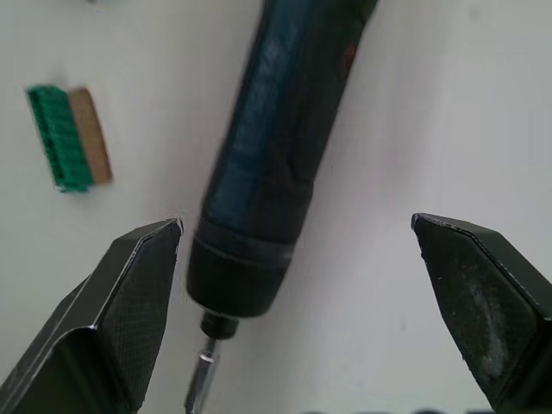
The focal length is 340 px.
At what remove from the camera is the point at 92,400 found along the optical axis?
6.0cm

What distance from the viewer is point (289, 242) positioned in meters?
0.128

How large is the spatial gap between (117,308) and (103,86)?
140 mm

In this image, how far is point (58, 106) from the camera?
15.9cm

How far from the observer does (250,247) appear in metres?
0.120

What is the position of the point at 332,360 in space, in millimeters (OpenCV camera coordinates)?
(28, 75, 163)

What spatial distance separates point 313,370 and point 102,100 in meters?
0.170

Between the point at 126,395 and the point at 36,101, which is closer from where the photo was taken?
the point at 126,395

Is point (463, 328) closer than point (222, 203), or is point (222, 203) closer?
point (463, 328)

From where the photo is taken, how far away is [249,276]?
0.397ft

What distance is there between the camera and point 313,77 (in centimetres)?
11.6

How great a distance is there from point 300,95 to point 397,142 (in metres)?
0.055

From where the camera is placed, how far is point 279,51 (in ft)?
0.370

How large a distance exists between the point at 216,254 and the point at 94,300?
0.196ft

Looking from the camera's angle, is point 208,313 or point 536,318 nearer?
point 536,318

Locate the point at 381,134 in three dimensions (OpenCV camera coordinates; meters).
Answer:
(0.046, -0.031, 0.146)

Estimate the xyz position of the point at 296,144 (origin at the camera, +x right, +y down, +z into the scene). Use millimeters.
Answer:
(7, -22, 120)

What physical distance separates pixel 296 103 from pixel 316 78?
0.037ft

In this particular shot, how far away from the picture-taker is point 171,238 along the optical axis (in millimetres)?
97

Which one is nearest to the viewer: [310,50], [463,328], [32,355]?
[32,355]

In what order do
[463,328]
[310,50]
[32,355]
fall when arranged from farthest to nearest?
1. [310,50]
2. [463,328]
3. [32,355]

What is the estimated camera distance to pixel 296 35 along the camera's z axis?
4.39 inches

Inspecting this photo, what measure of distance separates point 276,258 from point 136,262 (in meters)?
0.061
